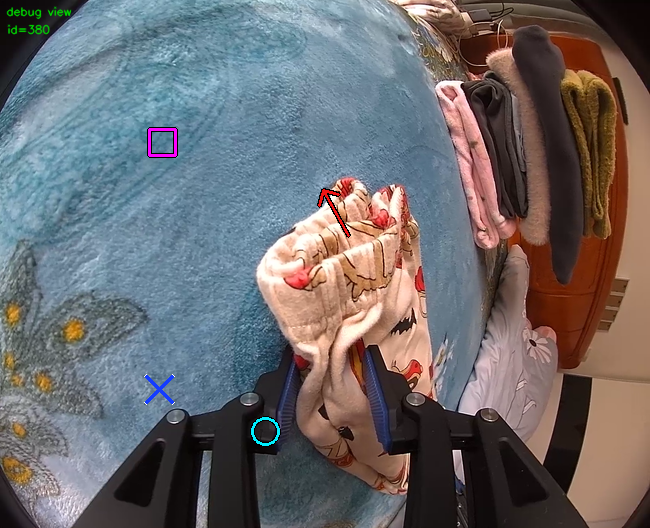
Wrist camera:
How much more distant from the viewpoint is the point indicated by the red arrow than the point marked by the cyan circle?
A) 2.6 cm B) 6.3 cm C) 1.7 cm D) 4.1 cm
B) 6.3 cm
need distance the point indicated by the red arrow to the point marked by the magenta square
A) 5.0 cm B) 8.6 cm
B) 8.6 cm
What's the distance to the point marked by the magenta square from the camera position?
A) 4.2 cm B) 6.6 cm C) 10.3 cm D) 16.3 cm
B) 6.6 cm
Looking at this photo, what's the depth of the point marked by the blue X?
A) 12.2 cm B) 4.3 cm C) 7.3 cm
C) 7.3 cm
